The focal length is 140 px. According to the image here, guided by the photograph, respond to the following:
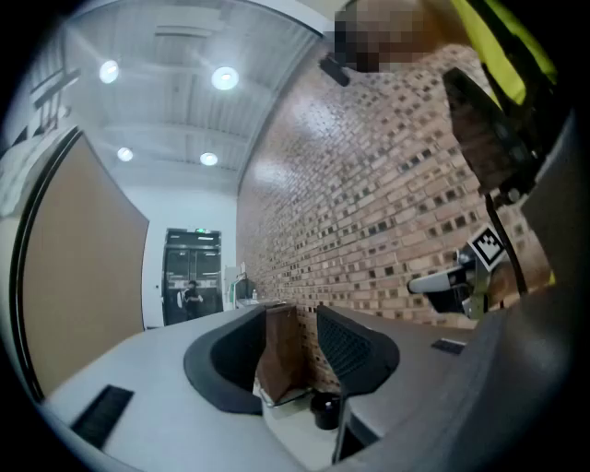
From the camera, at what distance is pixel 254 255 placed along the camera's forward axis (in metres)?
2.623

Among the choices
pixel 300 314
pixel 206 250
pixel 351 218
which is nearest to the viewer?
pixel 351 218

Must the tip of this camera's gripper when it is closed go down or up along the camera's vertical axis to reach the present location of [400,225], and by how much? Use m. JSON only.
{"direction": "up", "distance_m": 0.108}

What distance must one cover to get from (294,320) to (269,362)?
413 mm

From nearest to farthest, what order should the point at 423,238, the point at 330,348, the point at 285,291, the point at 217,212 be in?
1. the point at 330,348
2. the point at 423,238
3. the point at 285,291
4. the point at 217,212

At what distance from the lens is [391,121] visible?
0.607 metres

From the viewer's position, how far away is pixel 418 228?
0.541 m

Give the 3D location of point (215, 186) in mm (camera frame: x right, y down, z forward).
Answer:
(-3130, -1920, 4813)

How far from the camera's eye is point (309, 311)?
117.9cm

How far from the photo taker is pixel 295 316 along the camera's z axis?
1149 millimetres

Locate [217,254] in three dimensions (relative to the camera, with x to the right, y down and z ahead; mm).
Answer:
(-2648, 641, 4305)

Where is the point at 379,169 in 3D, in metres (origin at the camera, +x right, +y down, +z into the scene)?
(0.499, -0.400, 0.712)

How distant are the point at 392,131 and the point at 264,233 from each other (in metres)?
2.067

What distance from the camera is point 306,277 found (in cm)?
124.9

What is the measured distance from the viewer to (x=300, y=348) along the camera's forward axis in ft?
3.556

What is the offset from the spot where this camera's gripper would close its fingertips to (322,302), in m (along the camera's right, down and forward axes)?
(0.206, 0.491, 0.945)

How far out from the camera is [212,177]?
4807 mm

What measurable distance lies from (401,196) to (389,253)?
11.98 inches

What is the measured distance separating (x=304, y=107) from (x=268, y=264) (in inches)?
88.42

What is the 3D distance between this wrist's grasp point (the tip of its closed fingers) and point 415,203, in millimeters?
759

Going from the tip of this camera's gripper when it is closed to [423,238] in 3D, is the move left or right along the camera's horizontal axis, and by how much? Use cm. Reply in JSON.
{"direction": "right", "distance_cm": 59.0}

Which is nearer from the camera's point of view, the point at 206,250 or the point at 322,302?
the point at 322,302

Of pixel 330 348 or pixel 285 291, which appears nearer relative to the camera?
pixel 330 348

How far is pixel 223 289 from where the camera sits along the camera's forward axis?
160.67 inches

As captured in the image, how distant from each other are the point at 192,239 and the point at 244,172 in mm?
2843

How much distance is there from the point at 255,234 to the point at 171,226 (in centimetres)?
341.1

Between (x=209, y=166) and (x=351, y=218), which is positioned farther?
(x=209, y=166)
